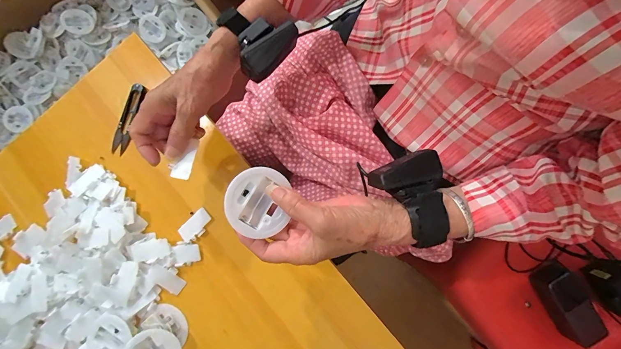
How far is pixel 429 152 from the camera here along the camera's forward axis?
11.59 inches

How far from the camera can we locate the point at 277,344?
15.06 inches

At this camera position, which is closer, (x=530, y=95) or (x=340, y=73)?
(x=530, y=95)

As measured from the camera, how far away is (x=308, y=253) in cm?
26.7

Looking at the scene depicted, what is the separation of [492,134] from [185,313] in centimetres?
43.7

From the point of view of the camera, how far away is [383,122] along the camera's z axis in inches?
14.98

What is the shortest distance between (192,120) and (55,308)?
32.5 centimetres

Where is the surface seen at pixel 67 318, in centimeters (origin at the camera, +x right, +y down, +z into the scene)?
(-32.1, 19.1, 38.1)

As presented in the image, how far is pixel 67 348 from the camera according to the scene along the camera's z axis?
0.384 meters

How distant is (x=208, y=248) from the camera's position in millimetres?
390

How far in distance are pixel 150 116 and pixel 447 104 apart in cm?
31.4

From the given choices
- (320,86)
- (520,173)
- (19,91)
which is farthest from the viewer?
(19,91)

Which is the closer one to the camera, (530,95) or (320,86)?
(530,95)

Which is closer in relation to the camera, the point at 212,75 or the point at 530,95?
the point at 530,95

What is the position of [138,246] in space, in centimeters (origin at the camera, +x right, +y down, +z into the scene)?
(-23.0, 9.6, 38.6)

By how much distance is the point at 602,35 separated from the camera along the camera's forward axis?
0.139 metres

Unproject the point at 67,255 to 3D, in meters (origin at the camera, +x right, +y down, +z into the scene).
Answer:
(-0.316, 0.106, 0.375)

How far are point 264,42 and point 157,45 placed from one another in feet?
2.206

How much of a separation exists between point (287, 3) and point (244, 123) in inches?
7.36

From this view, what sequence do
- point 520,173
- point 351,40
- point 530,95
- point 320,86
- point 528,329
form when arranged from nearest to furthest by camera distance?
point 530,95, point 520,173, point 320,86, point 351,40, point 528,329

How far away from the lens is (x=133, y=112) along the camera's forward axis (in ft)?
1.352

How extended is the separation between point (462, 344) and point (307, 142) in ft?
2.915

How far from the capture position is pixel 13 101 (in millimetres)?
742
